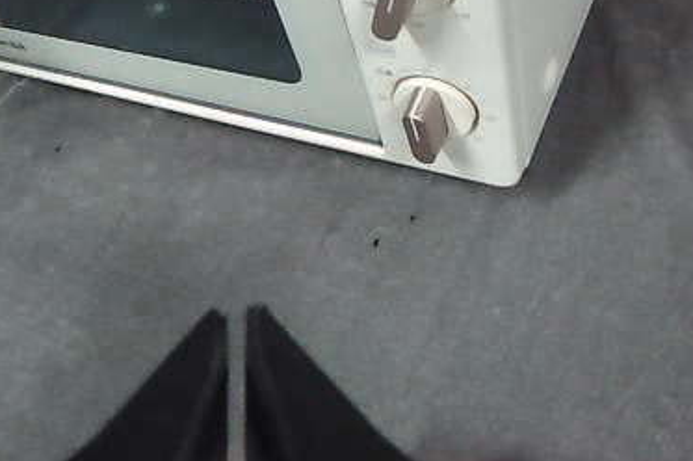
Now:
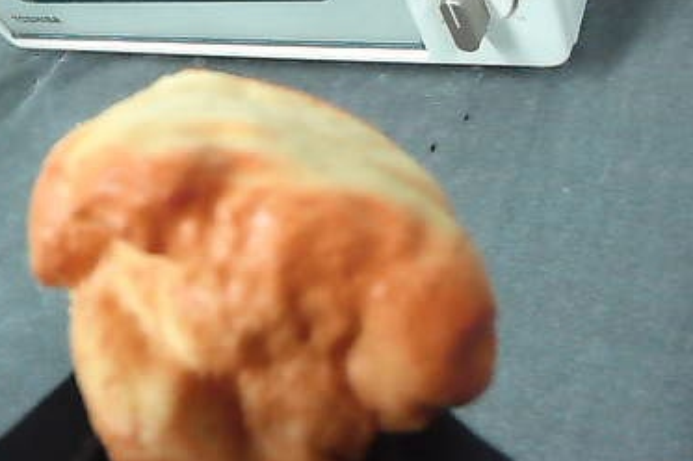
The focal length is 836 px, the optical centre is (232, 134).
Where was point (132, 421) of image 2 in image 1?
moved
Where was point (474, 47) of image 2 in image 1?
[430, 160]
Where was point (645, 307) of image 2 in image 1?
[555, 443]
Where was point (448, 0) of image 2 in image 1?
[411, 114]
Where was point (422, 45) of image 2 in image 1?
[380, 142]
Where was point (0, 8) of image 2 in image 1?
out of view
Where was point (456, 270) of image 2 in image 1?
moved
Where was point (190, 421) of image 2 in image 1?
moved
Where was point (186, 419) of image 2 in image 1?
moved
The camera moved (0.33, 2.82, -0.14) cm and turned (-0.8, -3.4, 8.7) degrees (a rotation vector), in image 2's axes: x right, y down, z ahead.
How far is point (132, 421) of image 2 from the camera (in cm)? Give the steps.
Match in image 1: it moved, so can't triangulate
Estimated depth ≈ 7.9 cm
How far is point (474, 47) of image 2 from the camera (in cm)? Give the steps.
Match in image 1: (430, 160)
Lens distortion: small
Without the rotation = (430, 160) rotated by (0.8, 3.4, -8.7) degrees = (484, 114)
Parallax in y = 114 - 47 = 67 px
Pixels from centre = 114 - 134 = -20 px
Depth = (focal length × move down - pixels from centre × move ahead) / parallax = (836 × 2.82 - (-20) × (-0.14)) / 67 = (2357.52 - 2.8) / 67 = 2354.72 / 67 = 35.1 cm
